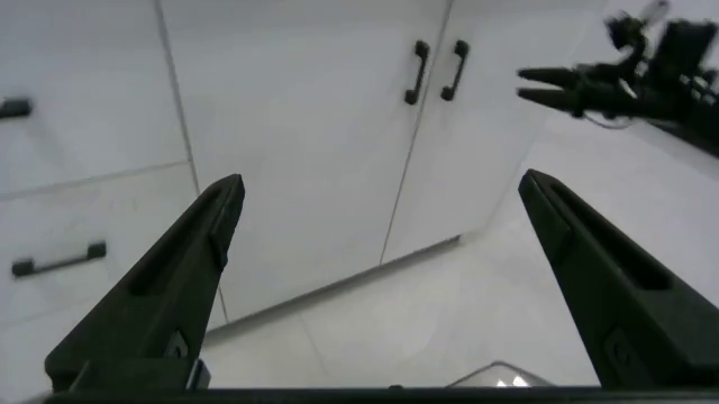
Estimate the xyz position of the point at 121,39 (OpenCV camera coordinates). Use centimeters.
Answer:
(-24.2, -16.9, 37.1)

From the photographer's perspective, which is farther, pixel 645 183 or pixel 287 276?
pixel 645 183

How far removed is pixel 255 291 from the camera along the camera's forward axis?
0.74 m

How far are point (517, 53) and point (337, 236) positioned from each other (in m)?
0.50

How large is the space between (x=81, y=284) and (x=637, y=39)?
83.2 cm

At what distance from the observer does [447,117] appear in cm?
70.4

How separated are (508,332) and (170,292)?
1024mm

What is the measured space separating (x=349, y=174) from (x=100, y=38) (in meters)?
0.41

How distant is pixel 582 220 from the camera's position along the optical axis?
104mm

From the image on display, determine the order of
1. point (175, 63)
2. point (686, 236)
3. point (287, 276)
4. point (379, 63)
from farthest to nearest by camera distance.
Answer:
point (686, 236), point (287, 276), point (379, 63), point (175, 63)

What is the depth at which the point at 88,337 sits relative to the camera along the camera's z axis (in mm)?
71

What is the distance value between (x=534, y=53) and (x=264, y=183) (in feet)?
1.89

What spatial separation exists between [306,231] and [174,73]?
37.1cm

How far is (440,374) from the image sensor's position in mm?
842

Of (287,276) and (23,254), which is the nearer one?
(23,254)

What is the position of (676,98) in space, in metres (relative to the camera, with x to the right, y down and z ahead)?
(0.413, -0.136, 0.463)

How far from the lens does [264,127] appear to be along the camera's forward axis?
517mm

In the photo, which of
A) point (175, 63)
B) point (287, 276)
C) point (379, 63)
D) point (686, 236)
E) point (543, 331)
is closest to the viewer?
point (175, 63)

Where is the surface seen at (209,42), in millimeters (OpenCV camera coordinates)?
(-168, -184, 411)

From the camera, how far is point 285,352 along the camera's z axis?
32.79 inches

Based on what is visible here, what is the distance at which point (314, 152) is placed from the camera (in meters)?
0.59

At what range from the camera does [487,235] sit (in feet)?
3.99
